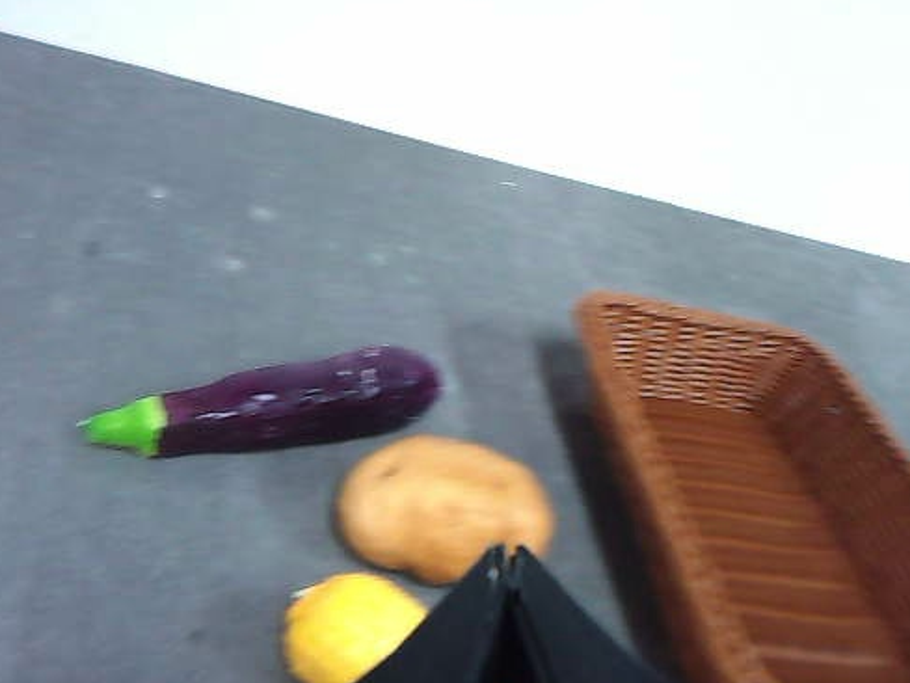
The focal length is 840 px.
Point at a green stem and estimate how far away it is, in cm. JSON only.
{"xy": [129, 427], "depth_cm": 36.2}
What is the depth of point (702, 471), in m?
0.52
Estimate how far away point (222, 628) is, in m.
0.33
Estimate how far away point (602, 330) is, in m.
0.48
